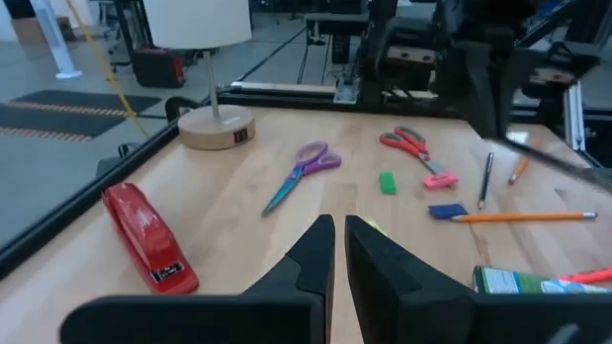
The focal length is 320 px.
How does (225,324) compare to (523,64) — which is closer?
(225,324)

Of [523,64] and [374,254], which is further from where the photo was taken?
[523,64]

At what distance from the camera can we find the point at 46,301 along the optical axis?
1.000ft

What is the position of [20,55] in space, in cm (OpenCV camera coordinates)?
(-424.3, -172.6, 480.1)

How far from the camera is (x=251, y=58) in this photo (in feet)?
14.364

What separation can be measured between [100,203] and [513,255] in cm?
51.7

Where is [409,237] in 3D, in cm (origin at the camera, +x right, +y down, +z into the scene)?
(12.2, 7.7, 37.2)

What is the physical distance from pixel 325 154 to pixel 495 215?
260mm

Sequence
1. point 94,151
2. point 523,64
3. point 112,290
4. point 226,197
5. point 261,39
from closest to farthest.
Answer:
point 523,64
point 112,290
point 226,197
point 94,151
point 261,39

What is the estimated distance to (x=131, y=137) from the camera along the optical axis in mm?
2555

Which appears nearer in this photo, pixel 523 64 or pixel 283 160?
pixel 523 64

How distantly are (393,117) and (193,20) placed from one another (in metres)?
0.427

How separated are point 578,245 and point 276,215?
35.6 cm

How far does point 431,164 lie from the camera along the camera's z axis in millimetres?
509

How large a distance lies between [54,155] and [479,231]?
9.270ft

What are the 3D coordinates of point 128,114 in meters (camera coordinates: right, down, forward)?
(-1.654, -0.538, 2.990)

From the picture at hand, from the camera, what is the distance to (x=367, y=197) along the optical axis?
0.440 metres

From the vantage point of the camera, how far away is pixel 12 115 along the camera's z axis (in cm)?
297.8

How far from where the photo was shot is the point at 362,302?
84mm

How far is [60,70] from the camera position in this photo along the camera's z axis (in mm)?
3837

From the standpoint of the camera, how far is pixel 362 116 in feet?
2.266

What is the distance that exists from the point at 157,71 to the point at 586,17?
3723 mm

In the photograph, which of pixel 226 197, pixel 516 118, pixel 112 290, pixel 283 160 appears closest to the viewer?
pixel 112 290
